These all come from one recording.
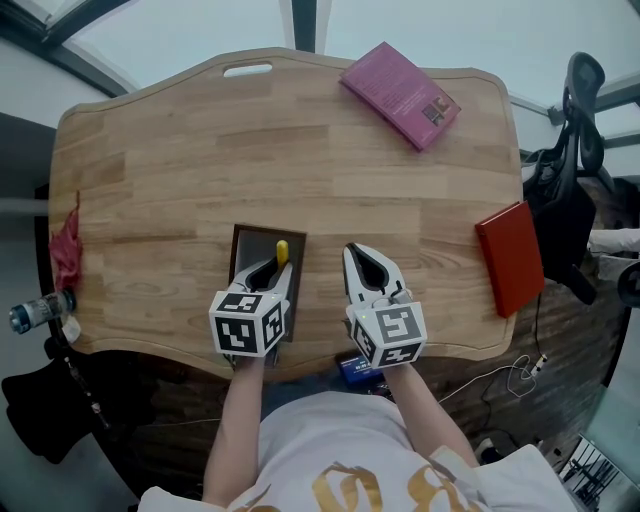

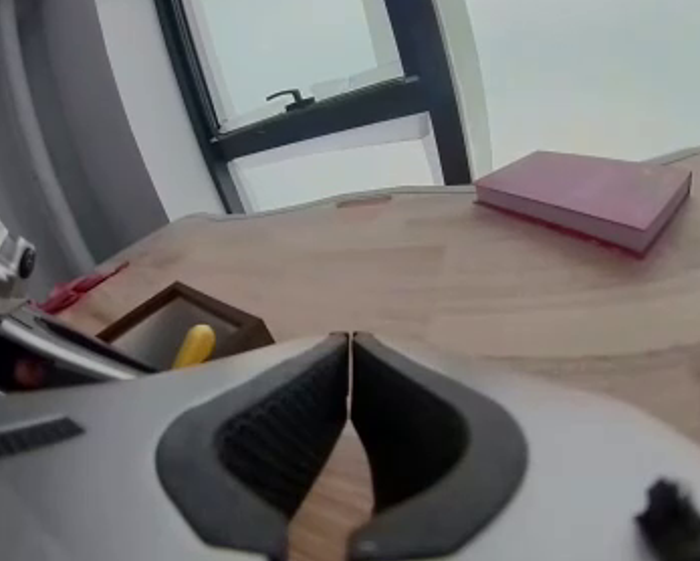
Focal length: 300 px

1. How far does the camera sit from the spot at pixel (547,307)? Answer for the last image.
Approx. 9.2 inches.
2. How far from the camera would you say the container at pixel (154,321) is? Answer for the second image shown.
Approx. 8.7 inches.
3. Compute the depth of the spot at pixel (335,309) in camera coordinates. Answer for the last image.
Approx. 12.7 inches.
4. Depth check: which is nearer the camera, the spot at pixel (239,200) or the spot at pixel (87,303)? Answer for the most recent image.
The spot at pixel (87,303).
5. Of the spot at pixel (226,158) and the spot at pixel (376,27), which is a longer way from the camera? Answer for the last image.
The spot at pixel (226,158).
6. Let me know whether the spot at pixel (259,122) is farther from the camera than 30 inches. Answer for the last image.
Yes.
